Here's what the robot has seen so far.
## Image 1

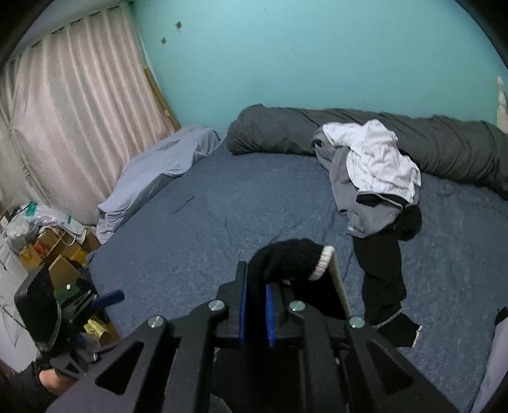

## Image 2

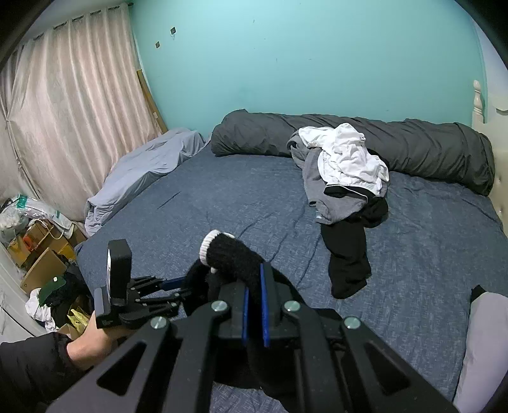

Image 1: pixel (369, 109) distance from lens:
83.3 centimetres.
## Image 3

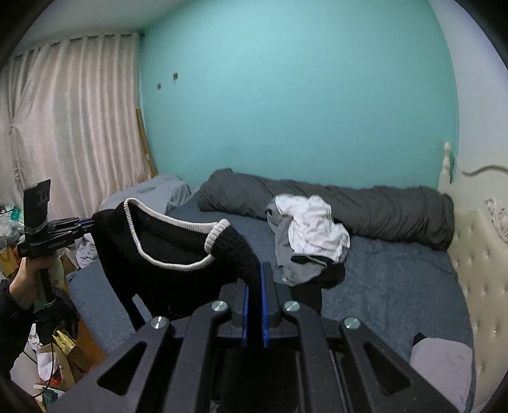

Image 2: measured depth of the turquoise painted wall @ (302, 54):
85.0 centimetres.
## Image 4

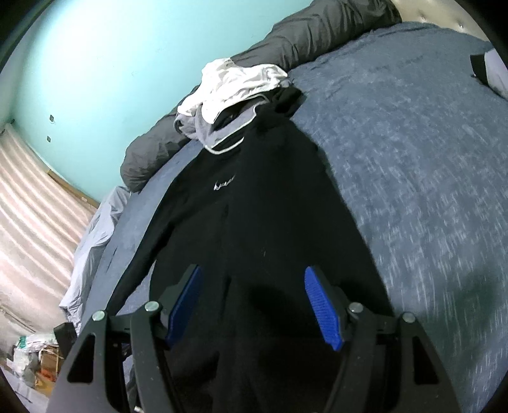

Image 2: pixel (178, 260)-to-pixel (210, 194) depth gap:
29.7 centimetres.
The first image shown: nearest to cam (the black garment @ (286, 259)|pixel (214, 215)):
The black garment @ (286, 259).
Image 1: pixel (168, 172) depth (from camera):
117.3 centimetres.
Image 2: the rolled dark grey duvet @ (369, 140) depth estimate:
78.8 centimetres.
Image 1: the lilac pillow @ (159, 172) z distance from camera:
113.4 centimetres.
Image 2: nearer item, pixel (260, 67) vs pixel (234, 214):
Pixel (234, 214).
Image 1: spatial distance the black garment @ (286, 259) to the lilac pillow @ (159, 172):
124.7 centimetres.
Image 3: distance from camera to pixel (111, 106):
137.8 centimetres.
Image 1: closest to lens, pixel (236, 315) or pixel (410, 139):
Pixel (236, 315).
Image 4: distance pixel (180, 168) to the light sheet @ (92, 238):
103.4 centimetres.
